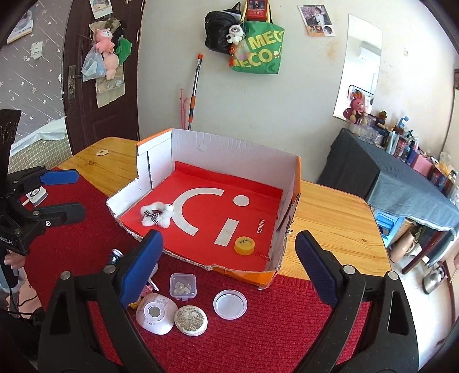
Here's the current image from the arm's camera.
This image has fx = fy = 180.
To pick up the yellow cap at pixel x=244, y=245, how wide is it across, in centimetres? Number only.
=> 2.9
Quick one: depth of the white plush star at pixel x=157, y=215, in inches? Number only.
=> 10.5
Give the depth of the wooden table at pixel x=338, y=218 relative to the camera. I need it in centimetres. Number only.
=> 34.3
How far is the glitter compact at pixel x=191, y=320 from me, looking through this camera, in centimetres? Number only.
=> 14.1
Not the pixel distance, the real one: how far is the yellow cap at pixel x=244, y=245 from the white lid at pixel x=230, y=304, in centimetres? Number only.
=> 8.9
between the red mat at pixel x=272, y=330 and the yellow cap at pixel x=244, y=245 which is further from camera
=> yellow cap
